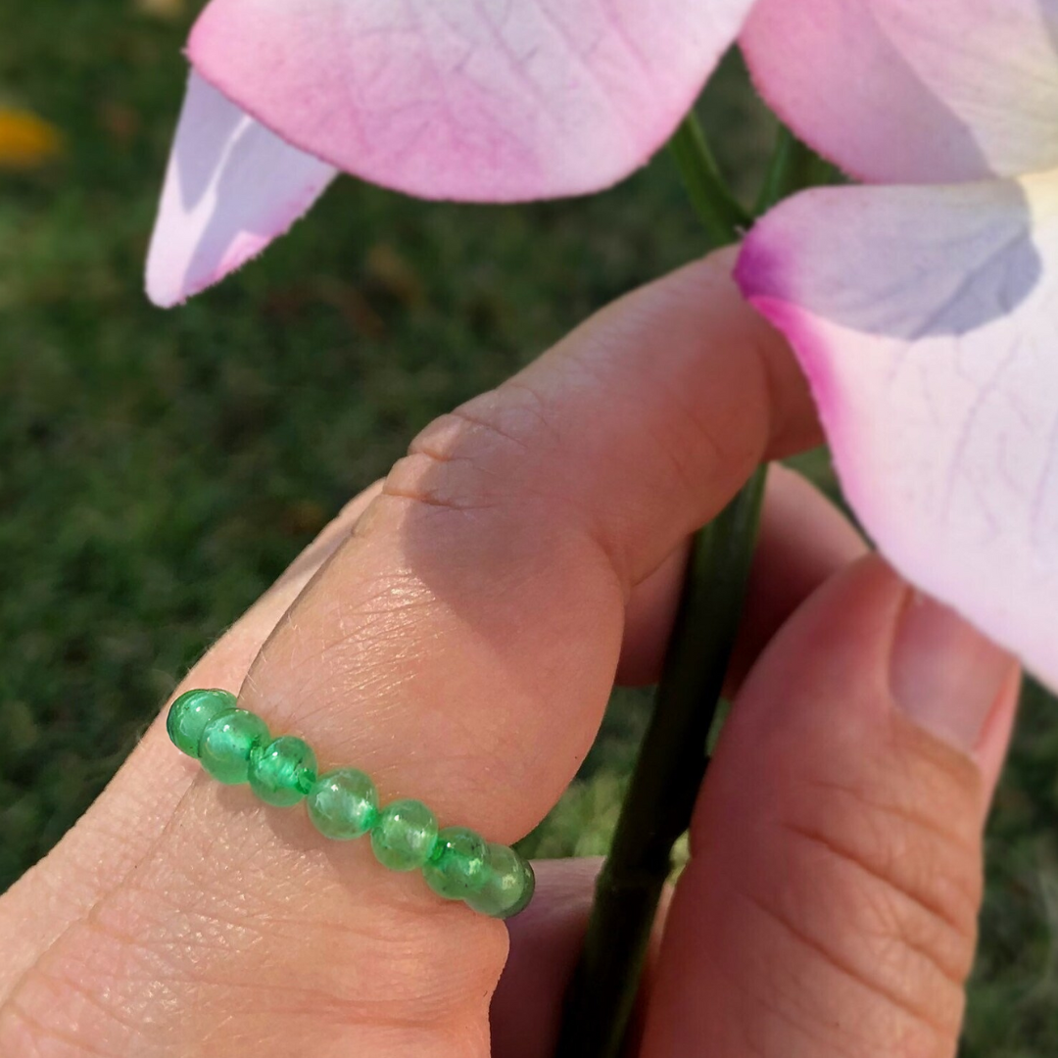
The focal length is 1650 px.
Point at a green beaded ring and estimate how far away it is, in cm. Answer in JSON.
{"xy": [349, 804], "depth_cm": 9.2}
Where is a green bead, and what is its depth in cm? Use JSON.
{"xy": [195, 716], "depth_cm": 9.6}
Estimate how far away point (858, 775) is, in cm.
11.3
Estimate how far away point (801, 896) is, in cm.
11.2
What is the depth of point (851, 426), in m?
0.063
